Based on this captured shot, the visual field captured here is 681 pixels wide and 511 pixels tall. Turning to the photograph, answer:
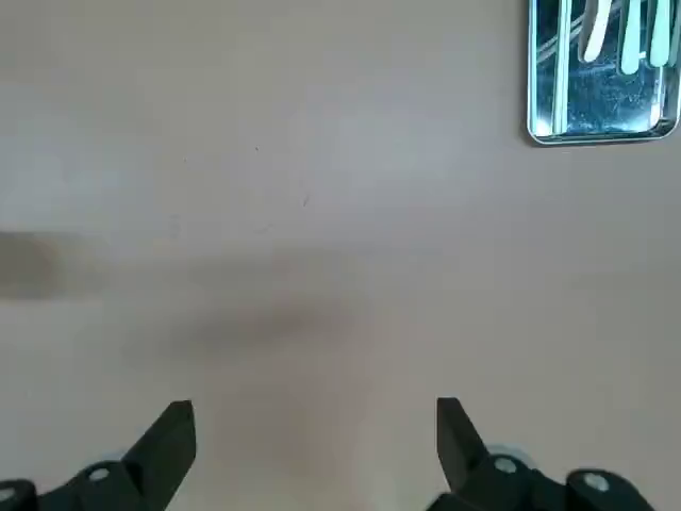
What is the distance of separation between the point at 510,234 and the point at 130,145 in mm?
549

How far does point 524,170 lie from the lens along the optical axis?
574 millimetres

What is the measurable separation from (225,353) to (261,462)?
18.4 cm

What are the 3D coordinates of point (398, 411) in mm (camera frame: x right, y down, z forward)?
(86, 234, 625)

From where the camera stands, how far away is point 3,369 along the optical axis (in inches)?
24.28

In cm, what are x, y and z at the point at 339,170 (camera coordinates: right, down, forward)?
(-0.3, -12.0, 57.4)

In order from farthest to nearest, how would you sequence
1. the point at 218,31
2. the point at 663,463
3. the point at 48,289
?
the point at 663,463
the point at 48,289
the point at 218,31

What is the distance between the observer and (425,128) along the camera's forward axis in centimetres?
56.6

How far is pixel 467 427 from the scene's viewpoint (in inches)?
4.49

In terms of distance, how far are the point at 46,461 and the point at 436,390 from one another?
24.17 inches

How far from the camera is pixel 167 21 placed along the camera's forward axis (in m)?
0.55

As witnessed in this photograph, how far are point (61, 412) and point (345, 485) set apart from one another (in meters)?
0.45

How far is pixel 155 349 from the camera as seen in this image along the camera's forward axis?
24.07 inches

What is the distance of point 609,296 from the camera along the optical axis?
600 millimetres

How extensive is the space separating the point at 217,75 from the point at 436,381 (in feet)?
1.76

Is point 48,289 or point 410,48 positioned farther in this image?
point 48,289

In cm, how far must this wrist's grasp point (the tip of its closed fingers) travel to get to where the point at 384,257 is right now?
44.5

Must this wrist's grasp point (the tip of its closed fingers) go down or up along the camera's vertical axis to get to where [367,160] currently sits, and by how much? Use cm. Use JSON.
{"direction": "up", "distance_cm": 18.9}

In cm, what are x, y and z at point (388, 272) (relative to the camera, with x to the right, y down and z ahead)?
(6.8, 2.1, 59.5)

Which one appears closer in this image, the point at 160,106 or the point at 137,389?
the point at 160,106

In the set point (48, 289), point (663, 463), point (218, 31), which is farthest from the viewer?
point (663, 463)

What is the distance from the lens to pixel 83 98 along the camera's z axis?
560 mm

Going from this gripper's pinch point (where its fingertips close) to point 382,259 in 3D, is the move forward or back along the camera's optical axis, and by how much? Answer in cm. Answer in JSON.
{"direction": "forward", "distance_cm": 43.7}

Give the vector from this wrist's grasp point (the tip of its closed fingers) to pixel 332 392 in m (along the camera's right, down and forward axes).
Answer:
(-0.006, 0.149, 0.465)

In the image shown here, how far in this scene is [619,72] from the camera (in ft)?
1.83

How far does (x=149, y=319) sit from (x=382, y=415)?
377 mm

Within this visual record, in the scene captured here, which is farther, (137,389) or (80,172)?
(137,389)
